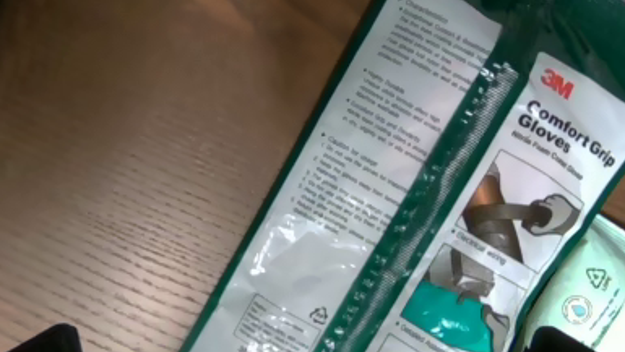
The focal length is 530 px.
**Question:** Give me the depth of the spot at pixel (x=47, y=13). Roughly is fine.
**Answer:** about 23 cm

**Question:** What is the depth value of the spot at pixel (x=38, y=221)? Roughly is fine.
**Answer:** about 24 cm

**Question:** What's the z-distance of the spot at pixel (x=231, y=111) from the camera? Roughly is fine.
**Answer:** about 24 cm

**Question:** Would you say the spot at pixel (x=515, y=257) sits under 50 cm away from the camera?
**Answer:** yes

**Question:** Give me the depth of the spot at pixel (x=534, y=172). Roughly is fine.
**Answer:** about 23 cm

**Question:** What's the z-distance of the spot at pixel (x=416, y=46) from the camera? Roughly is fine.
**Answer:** about 23 cm

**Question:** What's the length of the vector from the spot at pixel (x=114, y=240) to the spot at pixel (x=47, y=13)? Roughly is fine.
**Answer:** about 11 cm

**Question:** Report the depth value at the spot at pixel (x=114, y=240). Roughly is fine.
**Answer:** about 24 cm

